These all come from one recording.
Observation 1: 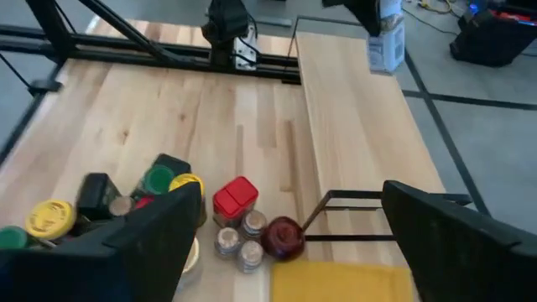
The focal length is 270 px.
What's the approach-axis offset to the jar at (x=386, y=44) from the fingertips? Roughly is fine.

Around 322 millimeters forward.

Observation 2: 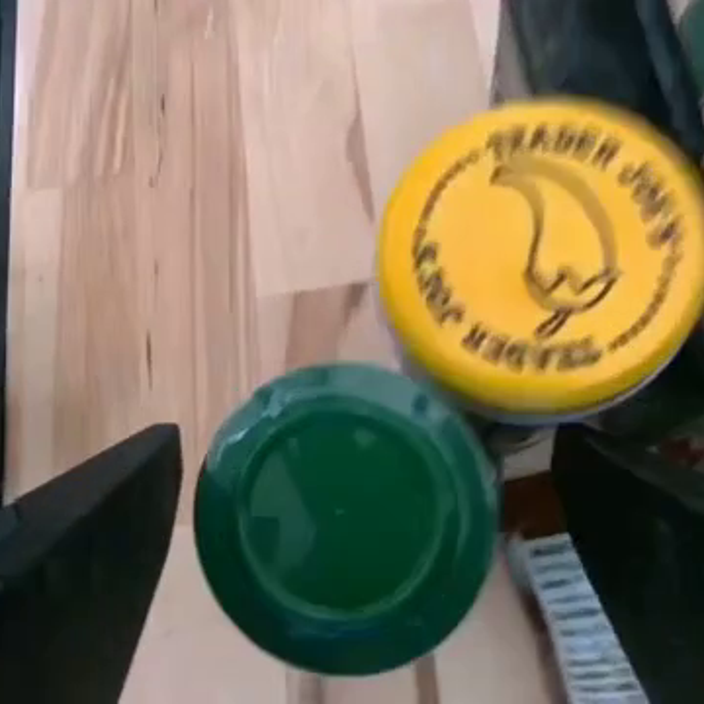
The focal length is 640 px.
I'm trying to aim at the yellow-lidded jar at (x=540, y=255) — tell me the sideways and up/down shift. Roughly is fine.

23 millimeters to the right and 36 millimeters up in the gripper frame.

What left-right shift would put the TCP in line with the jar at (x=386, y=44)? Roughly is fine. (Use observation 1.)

Roughly 159 millimeters to the right.

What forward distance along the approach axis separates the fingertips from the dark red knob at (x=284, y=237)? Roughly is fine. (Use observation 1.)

Approximately 239 millimeters.

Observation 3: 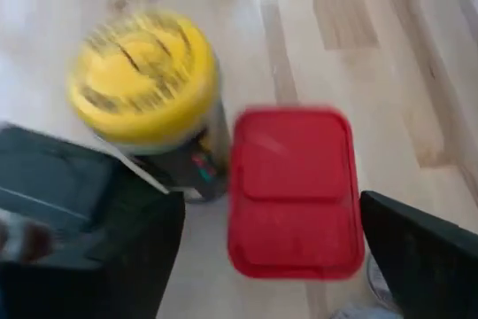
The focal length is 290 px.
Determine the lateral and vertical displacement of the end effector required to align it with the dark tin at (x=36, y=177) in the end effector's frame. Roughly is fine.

Slide 88 millimeters to the left and 12 millimeters up.

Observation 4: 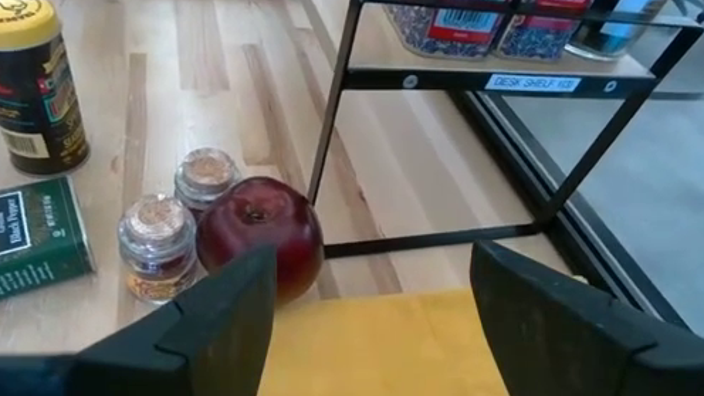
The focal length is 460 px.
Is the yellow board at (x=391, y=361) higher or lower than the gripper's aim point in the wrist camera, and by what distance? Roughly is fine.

Moving 129 millimeters down aligns it.

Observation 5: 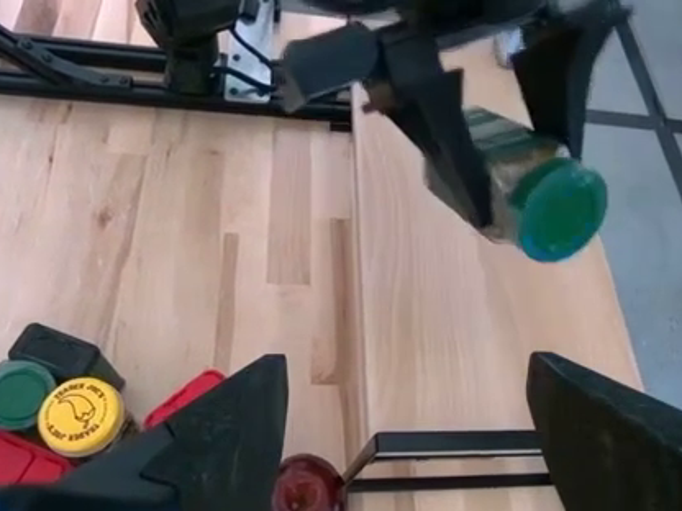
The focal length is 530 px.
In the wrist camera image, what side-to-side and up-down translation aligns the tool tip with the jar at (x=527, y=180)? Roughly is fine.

61 millimeters to the right and 21 millimeters up, roughly.

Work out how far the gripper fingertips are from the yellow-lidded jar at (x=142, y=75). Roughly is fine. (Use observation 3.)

Roughly 65 millimeters.

